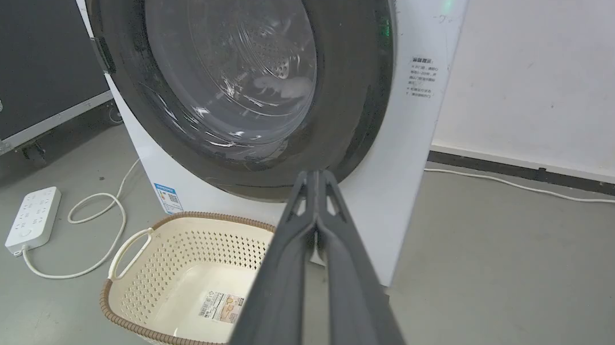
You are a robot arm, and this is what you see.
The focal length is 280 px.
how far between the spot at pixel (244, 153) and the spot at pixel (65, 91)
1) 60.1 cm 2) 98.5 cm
2
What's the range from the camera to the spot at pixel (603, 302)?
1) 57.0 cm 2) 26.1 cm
1
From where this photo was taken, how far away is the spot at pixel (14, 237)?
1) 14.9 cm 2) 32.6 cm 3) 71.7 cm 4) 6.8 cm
3
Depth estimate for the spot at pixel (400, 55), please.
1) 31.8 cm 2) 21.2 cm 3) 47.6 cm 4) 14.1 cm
1
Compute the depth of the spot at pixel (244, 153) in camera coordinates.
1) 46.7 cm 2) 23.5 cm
1
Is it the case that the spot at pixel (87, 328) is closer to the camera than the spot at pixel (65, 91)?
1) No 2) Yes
2
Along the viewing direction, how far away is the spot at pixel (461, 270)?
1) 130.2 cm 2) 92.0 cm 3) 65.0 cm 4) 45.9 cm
3
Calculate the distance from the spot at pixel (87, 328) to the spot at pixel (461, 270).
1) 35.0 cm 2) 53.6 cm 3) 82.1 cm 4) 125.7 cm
3
